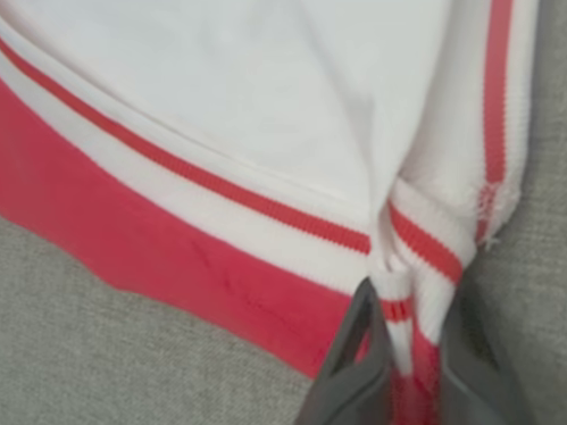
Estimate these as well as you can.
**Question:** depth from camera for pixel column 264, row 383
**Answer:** 0.115 m.

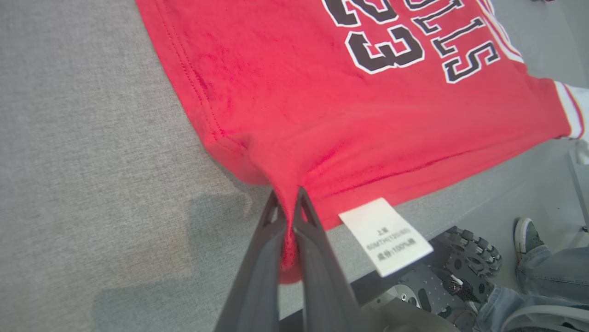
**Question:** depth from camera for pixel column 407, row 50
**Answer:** 0.210 m.

